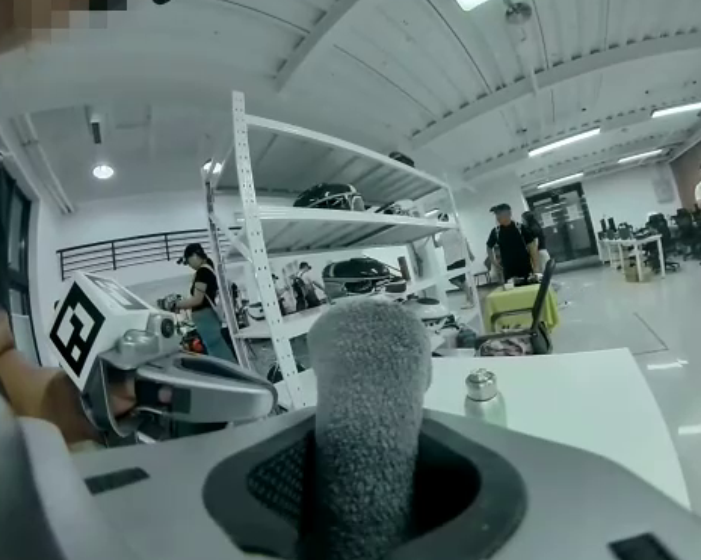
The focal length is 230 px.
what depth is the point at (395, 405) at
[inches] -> Close to 2.6 inches.
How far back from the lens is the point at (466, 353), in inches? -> The camera is 85.0 inches from the point at (466, 353).
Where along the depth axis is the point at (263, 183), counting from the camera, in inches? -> I'd say 53.2 inches.
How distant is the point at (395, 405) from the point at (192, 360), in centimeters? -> approx 19.5 centimeters
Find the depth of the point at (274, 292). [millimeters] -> 744 millimeters.
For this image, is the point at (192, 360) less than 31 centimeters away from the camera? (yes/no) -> Yes.
